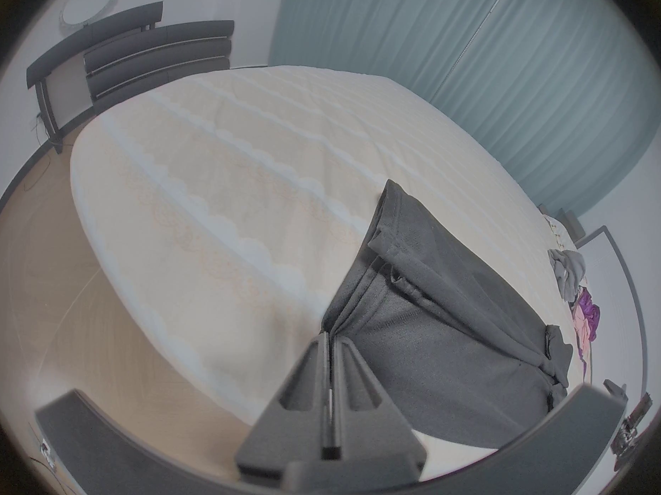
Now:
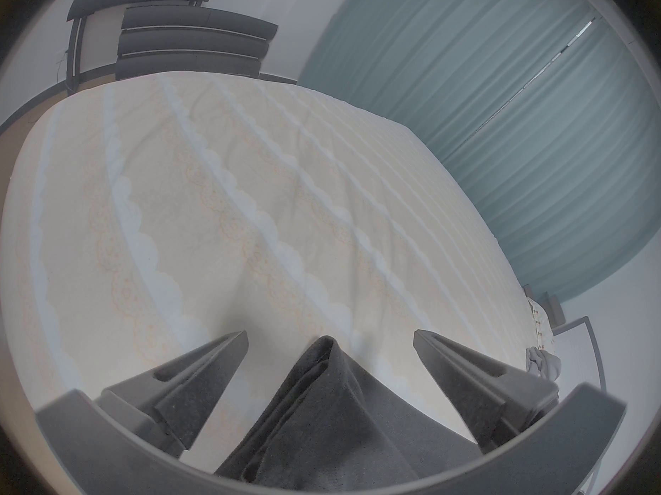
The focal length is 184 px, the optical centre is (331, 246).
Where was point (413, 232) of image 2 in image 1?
[414, 146]
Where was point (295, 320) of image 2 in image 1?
[358, 181]
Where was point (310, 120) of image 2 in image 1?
[313, 86]
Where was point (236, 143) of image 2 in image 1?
[278, 106]
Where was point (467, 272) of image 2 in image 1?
[467, 176]
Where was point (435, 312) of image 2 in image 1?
[445, 192]
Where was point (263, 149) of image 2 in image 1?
[297, 107]
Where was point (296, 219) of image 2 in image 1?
[337, 139]
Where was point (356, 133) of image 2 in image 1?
[349, 89]
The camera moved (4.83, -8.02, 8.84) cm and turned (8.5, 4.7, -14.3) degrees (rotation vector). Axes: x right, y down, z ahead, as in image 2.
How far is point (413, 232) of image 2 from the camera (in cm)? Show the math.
In image 1: (414, 146)
Lens distortion: too large to triangulate
Estimated depth ≈ 25.4 cm
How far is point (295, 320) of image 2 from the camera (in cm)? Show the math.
In image 1: (358, 181)
Lens distortion: small
With the camera's turn undone = (358, 181) rotated by (-8.5, -4.7, 14.3) degrees = (353, 217)
Shift in y = 217 - 320 = -103 px
Pixels from centre = 217 - 246 = -29 px
Depth = (focal length · move down - pixels from centre · move ahead) / shift = (184 · (-8.02) - (-29) · 8.84) / (-103) = (-1475.68 - (-256.36)) / (-103) = -1219.32 / (-103) = 11.8 cm
